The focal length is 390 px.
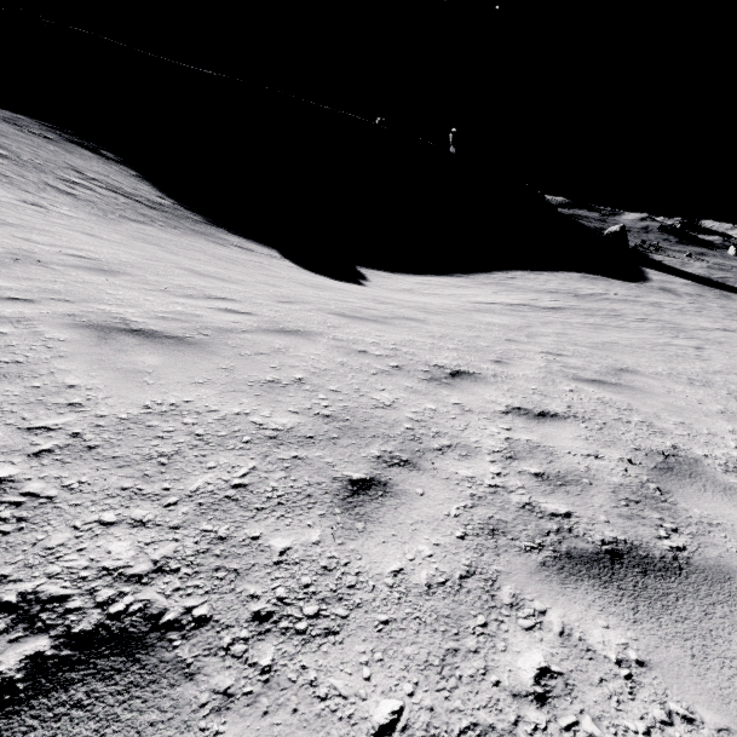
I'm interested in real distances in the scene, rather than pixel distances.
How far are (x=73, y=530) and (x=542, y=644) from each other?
6.15ft

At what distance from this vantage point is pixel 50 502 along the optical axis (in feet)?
5.40

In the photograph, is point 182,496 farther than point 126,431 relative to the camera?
No

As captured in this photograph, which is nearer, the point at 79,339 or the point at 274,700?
the point at 274,700

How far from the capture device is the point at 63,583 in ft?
4.41

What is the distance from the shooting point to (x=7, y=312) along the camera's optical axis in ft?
11.3

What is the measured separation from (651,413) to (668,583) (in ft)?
10.8

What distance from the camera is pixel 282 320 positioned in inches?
222

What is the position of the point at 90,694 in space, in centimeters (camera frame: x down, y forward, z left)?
(90, 108, 77)

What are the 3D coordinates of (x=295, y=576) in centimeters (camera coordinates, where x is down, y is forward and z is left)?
(84, 157, 29)

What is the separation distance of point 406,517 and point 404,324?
578 centimetres

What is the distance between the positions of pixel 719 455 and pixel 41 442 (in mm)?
5242

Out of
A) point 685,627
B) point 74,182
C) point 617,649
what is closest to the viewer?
point 617,649

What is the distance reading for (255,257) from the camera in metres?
19.6

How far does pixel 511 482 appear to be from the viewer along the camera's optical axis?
2.55 m

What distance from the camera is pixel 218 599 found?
4.64 ft

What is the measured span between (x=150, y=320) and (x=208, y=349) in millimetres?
993

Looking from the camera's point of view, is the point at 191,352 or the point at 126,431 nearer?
the point at 126,431

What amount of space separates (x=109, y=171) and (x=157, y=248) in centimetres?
2150

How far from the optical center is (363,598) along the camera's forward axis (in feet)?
5.04

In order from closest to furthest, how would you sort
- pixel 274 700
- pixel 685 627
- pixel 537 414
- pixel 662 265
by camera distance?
1. pixel 274 700
2. pixel 685 627
3. pixel 537 414
4. pixel 662 265

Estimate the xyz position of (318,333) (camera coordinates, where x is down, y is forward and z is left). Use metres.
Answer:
(-0.47, 5.22, 0.67)

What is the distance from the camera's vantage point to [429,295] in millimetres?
19942
